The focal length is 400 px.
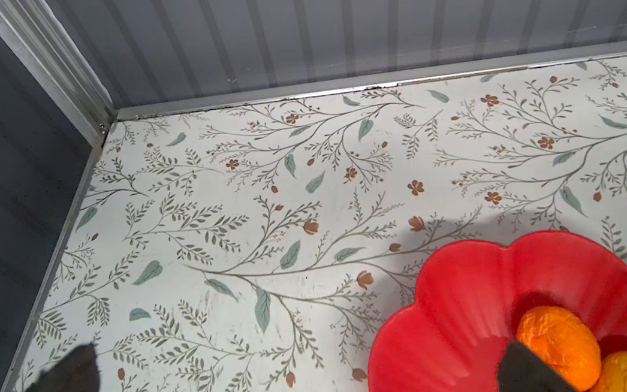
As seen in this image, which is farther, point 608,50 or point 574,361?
point 608,50

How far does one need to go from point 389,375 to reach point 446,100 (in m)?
0.30

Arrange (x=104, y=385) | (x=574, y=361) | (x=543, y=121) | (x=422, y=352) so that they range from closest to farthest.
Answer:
(x=574, y=361), (x=422, y=352), (x=104, y=385), (x=543, y=121)

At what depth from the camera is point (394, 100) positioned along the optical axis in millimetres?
497

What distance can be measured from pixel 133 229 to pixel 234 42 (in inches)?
9.83

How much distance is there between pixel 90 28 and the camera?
0.48m

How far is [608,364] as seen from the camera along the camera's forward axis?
30.8 cm

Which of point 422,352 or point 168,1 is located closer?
point 422,352

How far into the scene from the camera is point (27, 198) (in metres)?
0.47

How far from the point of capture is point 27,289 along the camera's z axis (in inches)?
18.42

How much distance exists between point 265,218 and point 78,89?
1.082ft

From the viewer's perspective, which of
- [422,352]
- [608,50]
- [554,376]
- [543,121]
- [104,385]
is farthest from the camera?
[608,50]

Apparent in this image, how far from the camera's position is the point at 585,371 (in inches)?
11.72

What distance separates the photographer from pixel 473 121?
1.523 ft

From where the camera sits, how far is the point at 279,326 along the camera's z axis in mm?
383

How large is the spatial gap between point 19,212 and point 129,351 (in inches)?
8.52

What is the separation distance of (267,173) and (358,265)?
14.6cm

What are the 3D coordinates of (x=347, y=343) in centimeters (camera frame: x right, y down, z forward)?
(2.8, 11.5, 36.8)

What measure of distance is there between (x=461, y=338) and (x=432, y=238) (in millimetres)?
87

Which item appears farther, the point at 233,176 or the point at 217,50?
the point at 217,50

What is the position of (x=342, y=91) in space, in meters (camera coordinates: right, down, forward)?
(0.038, -0.133, 0.531)

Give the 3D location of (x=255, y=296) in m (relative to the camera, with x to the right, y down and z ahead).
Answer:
(-0.056, 0.086, 0.399)

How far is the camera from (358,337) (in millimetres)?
369
